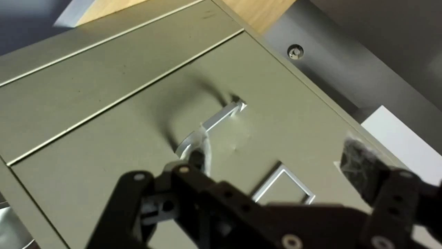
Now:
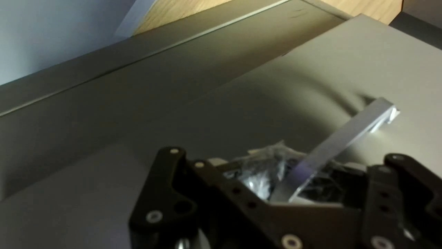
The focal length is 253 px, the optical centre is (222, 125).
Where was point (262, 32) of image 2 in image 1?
[180, 30]
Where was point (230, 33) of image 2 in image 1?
[154, 29]
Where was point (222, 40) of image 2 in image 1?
[148, 36]
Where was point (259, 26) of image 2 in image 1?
[178, 25]
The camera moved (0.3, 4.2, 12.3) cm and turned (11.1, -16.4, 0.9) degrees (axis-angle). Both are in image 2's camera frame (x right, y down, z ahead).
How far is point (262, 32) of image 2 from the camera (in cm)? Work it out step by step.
Same point in image 1: (180, 30)
Lens distortion: small
With the camera's turn undone = (180, 30) rotated by (-11.1, 16.4, -0.9) degrees = (252, 84)
Parallax in y = 84 - 32 = 52 px
Pixels from centre = 84 - 125 = -41 px
Depth = (focal length * move down - pixels from centre * move ahead) / parallax = (253 * 4.2 - (-41) * 12.3) / 52 = (1062.6 - (-504.3)) / 52 = 1566.9 / 52 = 30.1 cm
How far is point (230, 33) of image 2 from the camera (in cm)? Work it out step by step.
Same point in image 1: (154, 29)
Lens distortion: small
With the camera's turn undone = (154, 29) rotated by (-11.1, 16.4, -0.9) degrees = (229, 85)
Parallax in y = 85 - 33 = 52 px
Pixels from centre = 85 - 125 = -40 px
Depth = (focal length * move down - pixels from centre * move ahead) / parallax = (253 * 4.2 - (-40) * 12.3) / 52 = (1062.6 - (-492)) / 52 = 1554.6 / 52 = 29.9 cm
